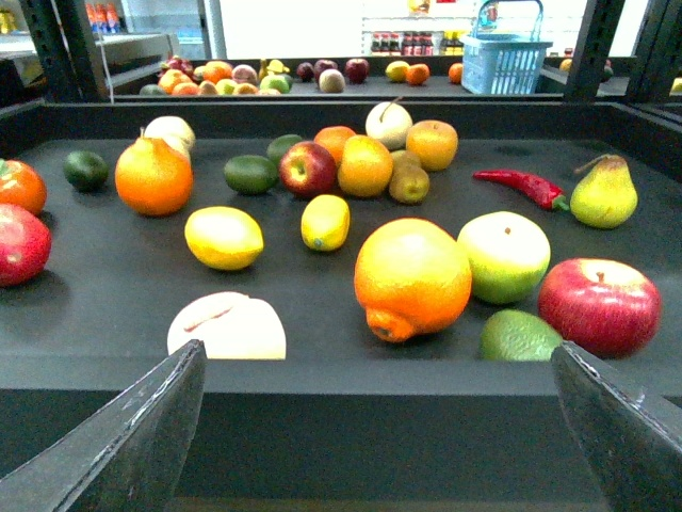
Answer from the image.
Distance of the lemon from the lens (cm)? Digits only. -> 42.4
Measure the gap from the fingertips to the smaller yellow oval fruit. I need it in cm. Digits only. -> 37.6
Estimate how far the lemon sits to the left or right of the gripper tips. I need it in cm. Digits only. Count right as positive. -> -12.6
